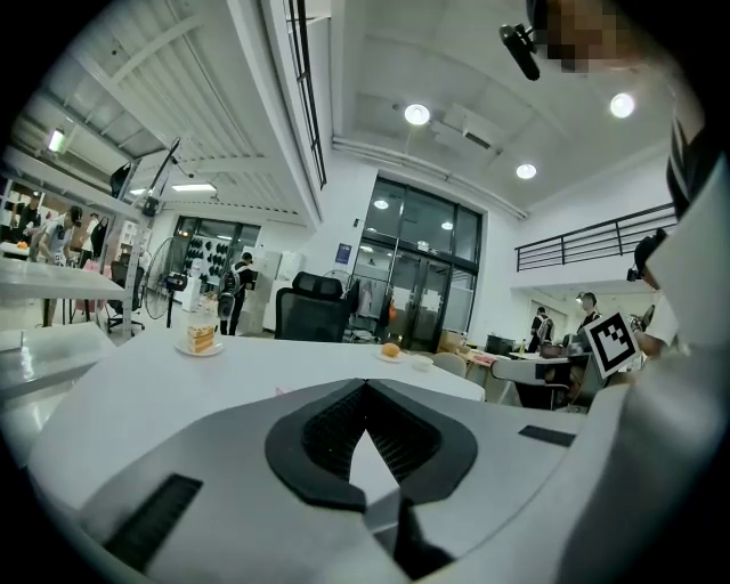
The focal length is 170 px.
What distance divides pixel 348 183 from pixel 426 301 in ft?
12.159

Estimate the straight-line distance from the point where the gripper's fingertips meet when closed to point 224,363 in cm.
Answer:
51.1

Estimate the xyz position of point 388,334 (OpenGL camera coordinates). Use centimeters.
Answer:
(57.2, -105.5, -415.8)

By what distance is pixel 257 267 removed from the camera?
3.290 meters

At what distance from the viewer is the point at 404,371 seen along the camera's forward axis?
0.689m

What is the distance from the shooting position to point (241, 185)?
263.5cm

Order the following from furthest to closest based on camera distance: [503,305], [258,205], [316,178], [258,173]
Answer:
[503,305] > [258,205] > [316,178] > [258,173]

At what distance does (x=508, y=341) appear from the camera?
338.1 cm

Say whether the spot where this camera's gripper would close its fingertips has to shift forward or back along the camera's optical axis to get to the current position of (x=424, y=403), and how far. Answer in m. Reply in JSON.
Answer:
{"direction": "back", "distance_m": 0.035}

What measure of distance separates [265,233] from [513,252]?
23.733ft

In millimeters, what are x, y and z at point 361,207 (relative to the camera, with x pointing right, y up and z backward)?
(-105, 2124, -4019)

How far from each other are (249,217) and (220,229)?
989mm

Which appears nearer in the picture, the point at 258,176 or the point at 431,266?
the point at 258,176

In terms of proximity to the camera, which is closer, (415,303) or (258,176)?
(258,176)

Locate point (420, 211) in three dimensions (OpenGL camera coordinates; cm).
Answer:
(156.8, 230.1, -451.2)

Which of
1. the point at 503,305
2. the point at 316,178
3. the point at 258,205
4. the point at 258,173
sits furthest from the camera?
the point at 503,305

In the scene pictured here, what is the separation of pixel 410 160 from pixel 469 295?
4.111 m

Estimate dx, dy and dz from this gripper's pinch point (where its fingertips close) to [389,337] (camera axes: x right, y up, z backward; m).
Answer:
(0.593, -1.061, -4.047)

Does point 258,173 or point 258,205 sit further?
point 258,205

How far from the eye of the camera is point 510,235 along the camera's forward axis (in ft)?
14.635

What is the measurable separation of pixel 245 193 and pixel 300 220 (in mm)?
1380

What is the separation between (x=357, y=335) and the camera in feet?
12.602

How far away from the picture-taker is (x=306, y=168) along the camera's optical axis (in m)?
2.124

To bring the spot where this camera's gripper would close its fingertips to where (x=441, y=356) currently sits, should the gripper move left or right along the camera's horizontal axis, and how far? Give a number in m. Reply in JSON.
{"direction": "right", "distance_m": 0.487}

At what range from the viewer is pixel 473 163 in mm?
3666

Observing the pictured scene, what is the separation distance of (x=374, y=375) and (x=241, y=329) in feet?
12.072

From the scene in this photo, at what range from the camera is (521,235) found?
4401mm
